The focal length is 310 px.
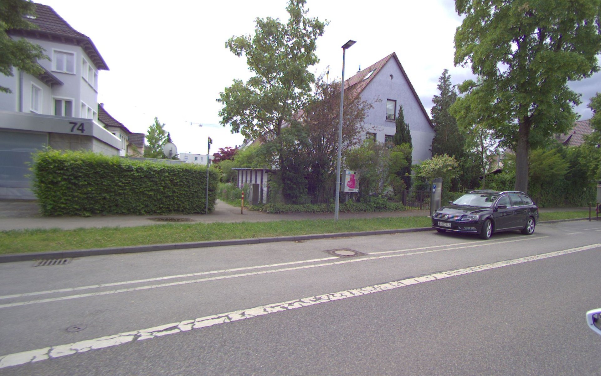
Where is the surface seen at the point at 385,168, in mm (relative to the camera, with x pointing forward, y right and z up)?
(17658, 4719, 1209)

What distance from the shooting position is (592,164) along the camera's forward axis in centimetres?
2553

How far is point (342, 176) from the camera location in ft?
49.4

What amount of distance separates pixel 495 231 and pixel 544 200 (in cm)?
1990

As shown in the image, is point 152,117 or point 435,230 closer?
point 435,230

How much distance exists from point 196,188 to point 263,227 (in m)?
4.16

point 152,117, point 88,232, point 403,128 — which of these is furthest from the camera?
point 152,117

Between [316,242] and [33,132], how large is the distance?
13134 millimetres

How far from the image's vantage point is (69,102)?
60.8 feet

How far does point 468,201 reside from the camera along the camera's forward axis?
11.9 m

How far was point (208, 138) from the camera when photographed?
11816 mm

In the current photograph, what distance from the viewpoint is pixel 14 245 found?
5813 millimetres

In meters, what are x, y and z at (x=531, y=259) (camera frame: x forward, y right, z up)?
(6.69, 4.96, -1.45)

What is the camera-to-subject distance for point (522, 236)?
9.95 m

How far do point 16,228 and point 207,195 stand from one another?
5.71m

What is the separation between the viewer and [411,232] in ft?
33.3

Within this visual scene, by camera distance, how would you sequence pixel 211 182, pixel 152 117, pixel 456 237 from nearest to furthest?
pixel 456 237, pixel 211 182, pixel 152 117

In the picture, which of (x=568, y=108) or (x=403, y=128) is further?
(x=403, y=128)

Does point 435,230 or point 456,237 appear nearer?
point 456,237

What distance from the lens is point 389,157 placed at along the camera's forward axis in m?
17.0

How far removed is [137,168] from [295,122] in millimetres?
6727

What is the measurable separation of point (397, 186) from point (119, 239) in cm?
1820

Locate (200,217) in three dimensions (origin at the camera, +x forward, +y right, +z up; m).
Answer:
(10.35, -3.43, -0.89)
